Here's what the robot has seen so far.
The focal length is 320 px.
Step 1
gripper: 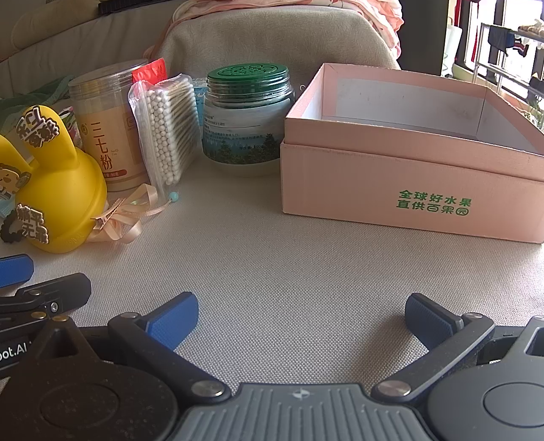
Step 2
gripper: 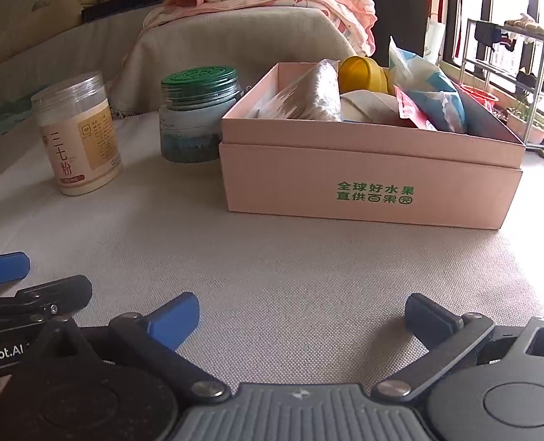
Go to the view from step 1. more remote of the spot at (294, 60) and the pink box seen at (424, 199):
the spot at (294, 60)
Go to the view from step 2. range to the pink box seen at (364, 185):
18.4 cm
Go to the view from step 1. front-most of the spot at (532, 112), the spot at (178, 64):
the spot at (178, 64)
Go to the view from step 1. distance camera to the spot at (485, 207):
16.9 cm
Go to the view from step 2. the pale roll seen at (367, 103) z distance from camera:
20.9 cm
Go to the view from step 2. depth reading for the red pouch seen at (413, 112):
18.2 cm
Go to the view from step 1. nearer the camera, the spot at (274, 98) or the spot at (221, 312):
the spot at (221, 312)
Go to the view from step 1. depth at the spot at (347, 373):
12.4 cm
